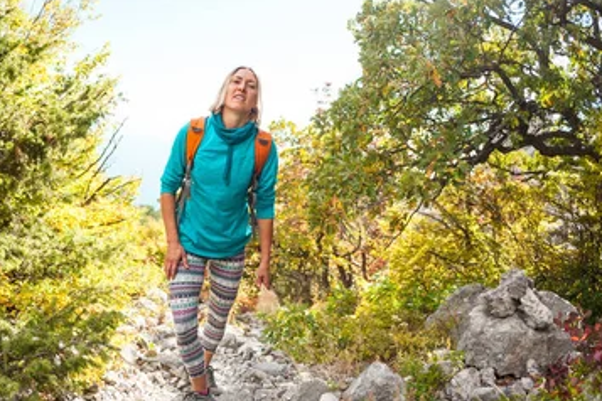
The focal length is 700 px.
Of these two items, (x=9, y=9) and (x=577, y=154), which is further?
(x=577, y=154)

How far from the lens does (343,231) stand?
13.5 meters

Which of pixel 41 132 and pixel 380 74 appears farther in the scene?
pixel 380 74

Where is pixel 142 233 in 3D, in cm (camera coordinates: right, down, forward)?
(-275, 57, 1190)

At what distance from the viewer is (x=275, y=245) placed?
13684 millimetres

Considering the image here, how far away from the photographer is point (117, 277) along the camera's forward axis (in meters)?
5.99

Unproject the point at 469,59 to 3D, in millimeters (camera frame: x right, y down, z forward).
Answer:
(1604, -1351, 6832)

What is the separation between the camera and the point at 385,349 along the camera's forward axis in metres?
6.22

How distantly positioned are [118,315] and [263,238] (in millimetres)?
1146

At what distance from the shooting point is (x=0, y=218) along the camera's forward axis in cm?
570

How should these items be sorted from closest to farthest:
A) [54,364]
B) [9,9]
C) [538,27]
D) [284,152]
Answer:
1. [54,364]
2. [9,9]
3. [538,27]
4. [284,152]

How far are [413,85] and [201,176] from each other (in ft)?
9.63

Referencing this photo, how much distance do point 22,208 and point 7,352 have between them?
5.97ft

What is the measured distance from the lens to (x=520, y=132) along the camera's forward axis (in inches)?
317

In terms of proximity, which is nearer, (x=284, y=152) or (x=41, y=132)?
(x=41, y=132)

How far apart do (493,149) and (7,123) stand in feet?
16.3

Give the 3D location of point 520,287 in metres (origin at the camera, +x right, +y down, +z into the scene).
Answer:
(1.81, 0.72, 5.99)

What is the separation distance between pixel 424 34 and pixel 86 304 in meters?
3.99

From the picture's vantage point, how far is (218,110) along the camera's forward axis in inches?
190

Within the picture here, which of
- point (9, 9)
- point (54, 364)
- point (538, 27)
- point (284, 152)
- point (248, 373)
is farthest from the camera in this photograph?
point (284, 152)

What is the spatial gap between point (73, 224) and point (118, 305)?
1.02m

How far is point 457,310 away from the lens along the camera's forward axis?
21.5 feet

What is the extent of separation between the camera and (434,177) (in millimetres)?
6992
